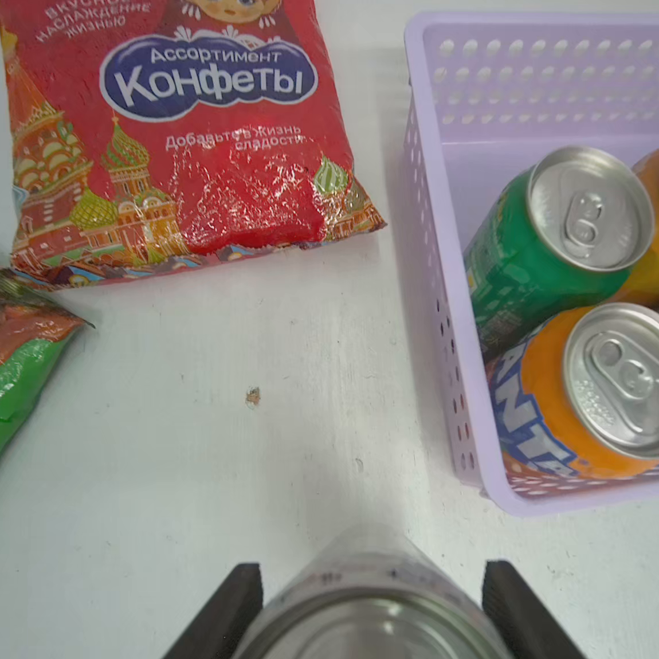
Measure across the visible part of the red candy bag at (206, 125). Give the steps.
Actual size ≈ 19.3 cm
Opposite edges: (12, 137), (341, 118)
Apparent size = √((341 - 12)² + (137 - 118)²) = 330 px
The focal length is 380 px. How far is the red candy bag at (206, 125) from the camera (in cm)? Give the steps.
Depth = focal length × actual size / apparent size = 380 × 19.3 / 330 = 22.2 cm
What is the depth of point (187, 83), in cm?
22.9
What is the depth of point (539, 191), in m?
0.16
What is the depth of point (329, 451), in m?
0.24
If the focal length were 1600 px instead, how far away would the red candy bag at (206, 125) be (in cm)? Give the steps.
Depth = focal length × actual size / apparent size = 1600 × 19.3 / 330 = 93.6 cm
